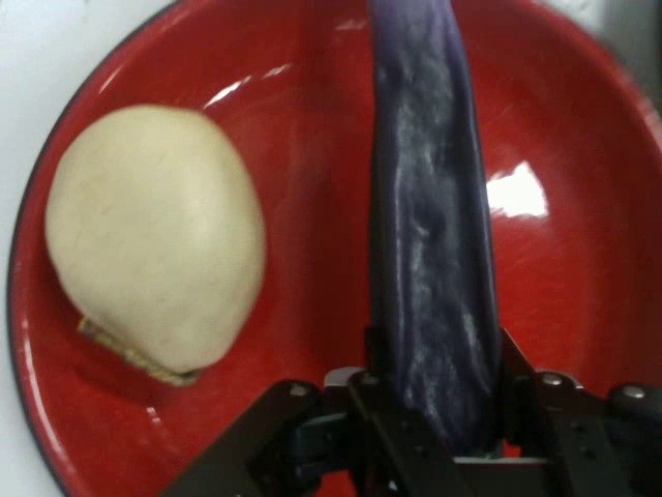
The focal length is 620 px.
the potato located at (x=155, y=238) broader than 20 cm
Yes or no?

No

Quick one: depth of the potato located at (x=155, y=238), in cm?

19.0 cm

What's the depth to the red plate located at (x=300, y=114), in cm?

25.4 cm

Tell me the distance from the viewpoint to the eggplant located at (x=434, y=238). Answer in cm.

16.0 cm

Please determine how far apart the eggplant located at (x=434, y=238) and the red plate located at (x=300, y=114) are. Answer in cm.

11.4 cm

